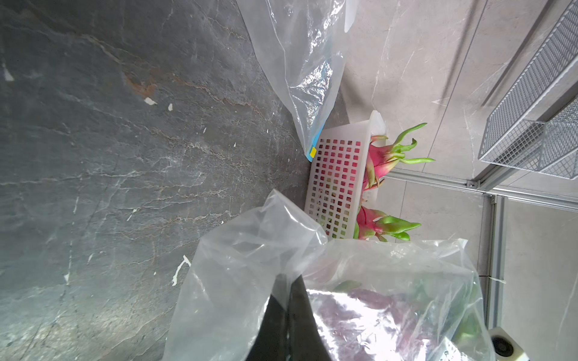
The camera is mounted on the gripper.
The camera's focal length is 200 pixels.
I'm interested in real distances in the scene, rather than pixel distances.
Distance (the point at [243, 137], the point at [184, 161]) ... 0.072 m
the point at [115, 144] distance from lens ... 0.129 m
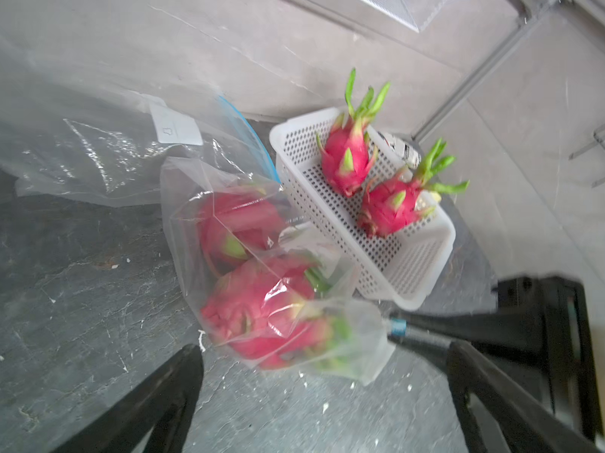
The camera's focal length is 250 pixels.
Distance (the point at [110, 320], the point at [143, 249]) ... 0.086 m
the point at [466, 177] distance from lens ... 0.790 m
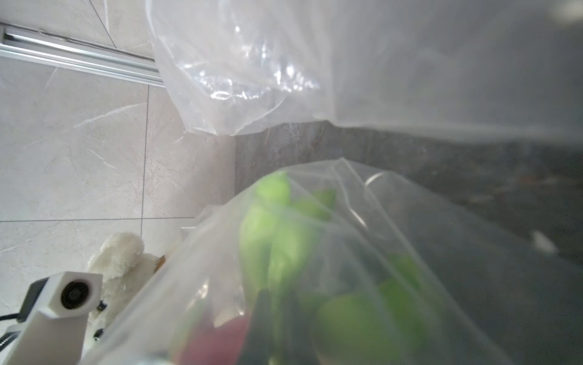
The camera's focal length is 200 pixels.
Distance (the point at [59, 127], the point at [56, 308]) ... 0.373 m
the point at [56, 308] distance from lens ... 0.159 m
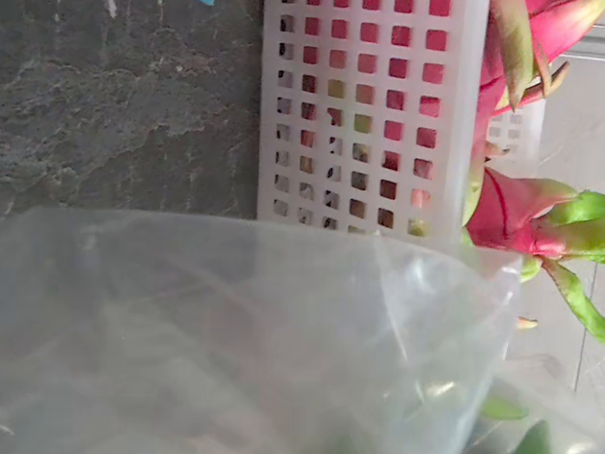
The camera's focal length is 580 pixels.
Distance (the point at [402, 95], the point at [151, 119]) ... 0.090 m
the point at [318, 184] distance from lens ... 0.242 m
